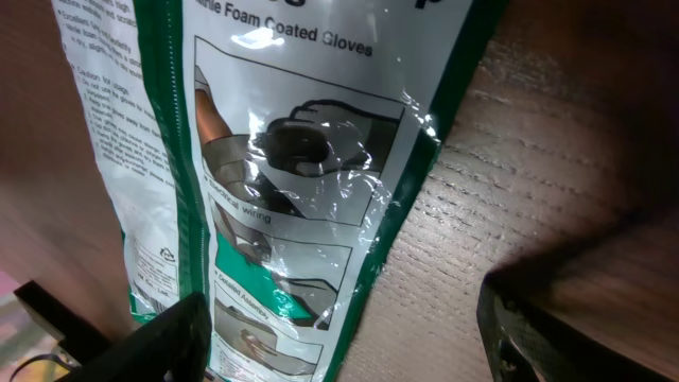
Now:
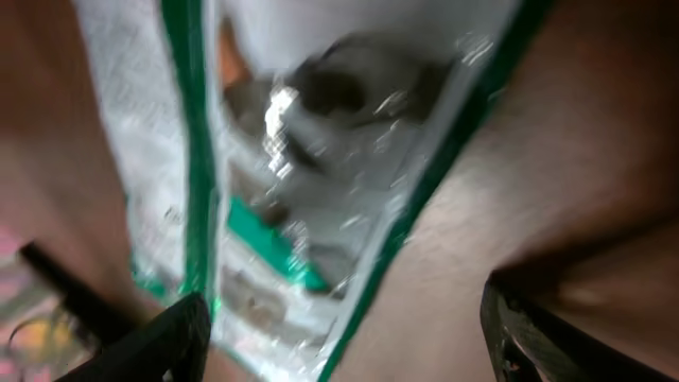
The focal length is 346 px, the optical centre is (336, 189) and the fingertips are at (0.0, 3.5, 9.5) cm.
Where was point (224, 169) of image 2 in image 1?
[210, 212]
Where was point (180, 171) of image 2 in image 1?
[172, 212]
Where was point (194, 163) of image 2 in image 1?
[183, 206]
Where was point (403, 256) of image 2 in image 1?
[383, 280]
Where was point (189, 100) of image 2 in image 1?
[175, 152]
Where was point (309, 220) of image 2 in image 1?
[289, 257]
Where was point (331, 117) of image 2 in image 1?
[300, 168]
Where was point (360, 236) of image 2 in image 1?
[338, 268]
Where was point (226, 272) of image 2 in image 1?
[218, 307]
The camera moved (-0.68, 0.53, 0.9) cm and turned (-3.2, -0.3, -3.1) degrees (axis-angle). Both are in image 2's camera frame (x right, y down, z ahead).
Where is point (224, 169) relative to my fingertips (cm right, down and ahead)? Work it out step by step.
In image 1: (210, 212)
Lens distortion: small
Corrected for the turn = (210, 212) rotated by (3.2, 0.3, 3.1) degrees = (212, 186)
Shift in y = 186 - 169 = 17 px
Pixels from centre = 186 - 189 = -3 px
Depth = (focal length * move down - pixels from centre * move ahead) / shift = (346 * 0.53 - (-3) * 0.9) / 17 = (183.38 - (-2.7)) / 17 = 186.08 / 17 = 10.9 cm
Right of the camera = (x - centre x) * depth / focal length = (224 - 336) * 10.9 / 346 = -3.5 cm
Down from the camera = (y - centre y) * depth / focal length = (169 - 189) * 10.9 / 346 = -0.6 cm
Offset = (right, down, depth) - fingertips = (-3.5, -0.6, 10.9) - (0.0, 3.5, 9.5) = (-3.5, -4.1, 1.4) cm
Between the fingers? no
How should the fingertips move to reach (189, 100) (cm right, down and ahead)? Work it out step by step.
In image 1: (175, 152)
Lens distortion: small
Corrected for the turn = (175, 152) rotated by (3.2, 0.3, 3.1) degrees = (179, 124)
Shift in y = 124 - 100 = 24 px
Pixels from centre = 124 - 189 = -65 px
Depth = (focal length * move down - pixels from centre * move ahead) / shift = (346 * 0.53 - (-65) * 0.9) / 24 = (183.38 - (-58.5)) / 24 = 241.88 / 24 = 10.1 cm
Right of the camera = (x - centre x) * depth / focal length = (189 - 336) * 10.1 / 346 = -4.3 cm
Down from the camera = (y - centre y) * depth / focal length = (100 - 189) * 10.1 / 346 = -2.6 cm
Offset = (right, down, depth) - fingertips = (-4.3, -2.6, 10.1) - (0.0, 3.5, 9.5) = (-4.3, -6.1, 0.6) cm
Between the fingers? no
